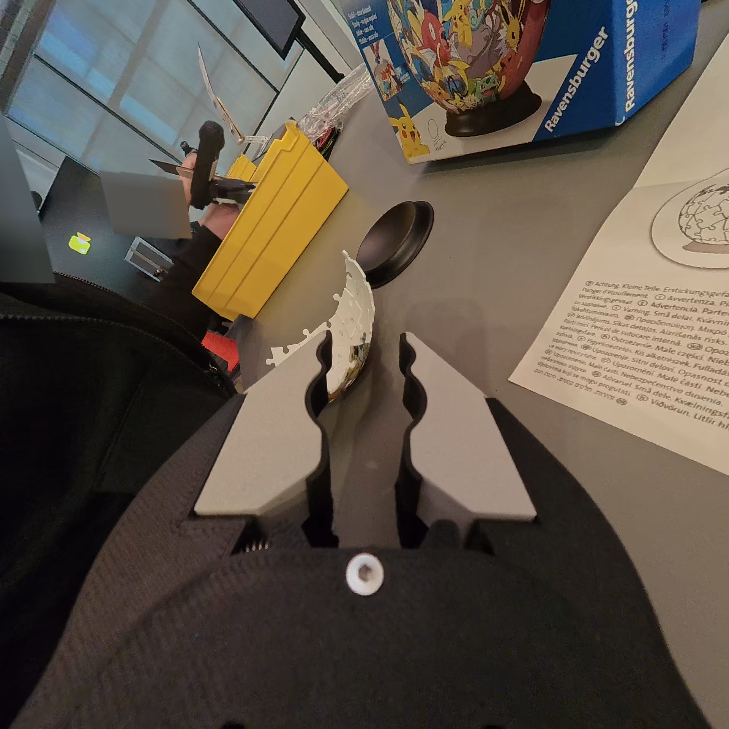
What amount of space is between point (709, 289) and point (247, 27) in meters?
5.502

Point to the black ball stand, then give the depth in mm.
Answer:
(394, 240), 258 mm

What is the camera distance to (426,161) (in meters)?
0.276

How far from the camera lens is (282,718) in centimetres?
3.7

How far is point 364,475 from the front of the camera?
7.40 inches

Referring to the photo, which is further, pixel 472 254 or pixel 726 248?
pixel 472 254

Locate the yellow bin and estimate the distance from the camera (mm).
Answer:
(268, 232), 444 mm

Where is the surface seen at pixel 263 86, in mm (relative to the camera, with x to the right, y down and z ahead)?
(-1300, -3570, 3931)

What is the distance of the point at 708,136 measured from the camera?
125mm

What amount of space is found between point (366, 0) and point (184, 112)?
507.0 cm

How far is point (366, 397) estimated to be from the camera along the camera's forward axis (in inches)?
8.61

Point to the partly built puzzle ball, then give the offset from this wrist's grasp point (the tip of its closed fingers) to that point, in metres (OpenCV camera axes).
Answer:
(351, 335), offset (-0.010, -0.007, 0.075)

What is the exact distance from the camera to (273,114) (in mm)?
4041

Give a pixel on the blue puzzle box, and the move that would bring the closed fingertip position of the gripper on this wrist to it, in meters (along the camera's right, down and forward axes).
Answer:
(532,67), offset (0.085, -0.136, 0.003)

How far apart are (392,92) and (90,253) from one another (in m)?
3.566

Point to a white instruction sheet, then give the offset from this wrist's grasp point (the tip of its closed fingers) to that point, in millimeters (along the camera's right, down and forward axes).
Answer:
(639,307), offset (106, -7, -34)

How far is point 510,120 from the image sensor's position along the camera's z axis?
184 millimetres

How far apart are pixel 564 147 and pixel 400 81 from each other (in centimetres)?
13.6

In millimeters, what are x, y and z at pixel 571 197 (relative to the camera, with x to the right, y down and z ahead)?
(111, -89, 163)

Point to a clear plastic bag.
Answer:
(339,94)

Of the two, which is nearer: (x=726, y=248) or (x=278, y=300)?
(x=726, y=248)

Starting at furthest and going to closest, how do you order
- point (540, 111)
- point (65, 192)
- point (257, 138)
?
point (65, 192) > point (257, 138) > point (540, 111)

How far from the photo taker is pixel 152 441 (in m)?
0.247
